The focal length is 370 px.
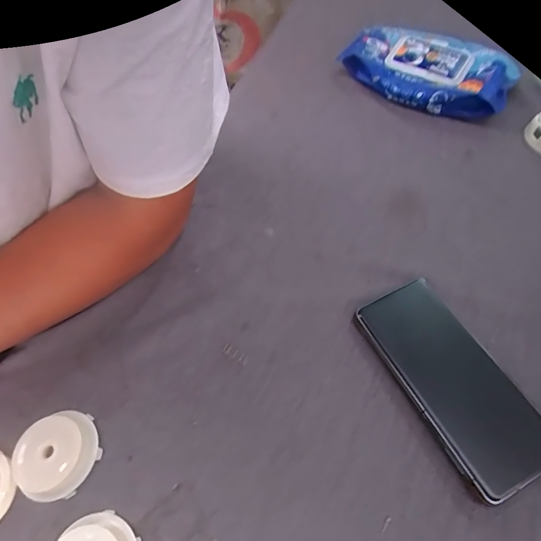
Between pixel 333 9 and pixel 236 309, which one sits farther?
pixel 333 9

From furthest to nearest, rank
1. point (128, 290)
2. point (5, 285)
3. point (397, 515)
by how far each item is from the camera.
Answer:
point (128, 290) > point (5, 285) > point (397, 515)

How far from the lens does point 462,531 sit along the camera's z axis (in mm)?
240

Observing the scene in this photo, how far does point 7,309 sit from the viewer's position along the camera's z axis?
0.911ft

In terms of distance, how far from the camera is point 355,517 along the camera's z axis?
0.24 m

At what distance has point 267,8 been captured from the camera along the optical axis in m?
0.72

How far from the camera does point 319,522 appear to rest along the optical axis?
24.1 cm

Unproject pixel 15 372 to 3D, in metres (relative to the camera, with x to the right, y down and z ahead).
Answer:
(-0.208, 0.083, 0.300)

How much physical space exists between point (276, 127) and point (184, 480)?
0.38 metres

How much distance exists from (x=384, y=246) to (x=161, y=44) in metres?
0.25

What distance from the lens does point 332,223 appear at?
0.36 meters

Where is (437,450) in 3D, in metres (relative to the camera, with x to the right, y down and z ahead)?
(0.119, 0.128, 0.262)

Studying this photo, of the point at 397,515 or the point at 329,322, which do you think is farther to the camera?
the point at 329,322

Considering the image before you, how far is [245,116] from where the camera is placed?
466 mm

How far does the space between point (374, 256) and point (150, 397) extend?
9.13 inches

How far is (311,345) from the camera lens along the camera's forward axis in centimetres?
30.3

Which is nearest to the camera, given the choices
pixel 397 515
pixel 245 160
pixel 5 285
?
pixel 397 515

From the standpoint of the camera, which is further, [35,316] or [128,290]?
[128,290]

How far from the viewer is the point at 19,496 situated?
25.7cm

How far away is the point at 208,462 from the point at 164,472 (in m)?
0.03

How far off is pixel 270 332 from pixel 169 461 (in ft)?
0.40

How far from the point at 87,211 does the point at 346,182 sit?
0.856ft

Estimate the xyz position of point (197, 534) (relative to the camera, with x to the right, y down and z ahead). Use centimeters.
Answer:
(-4.9, 17.7, 24.5)
